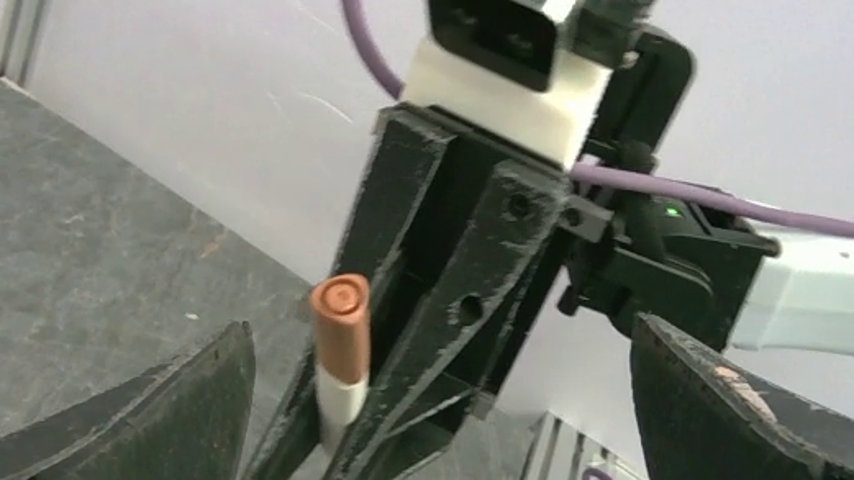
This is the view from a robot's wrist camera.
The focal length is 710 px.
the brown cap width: 0.013 m
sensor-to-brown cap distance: 0.155 m
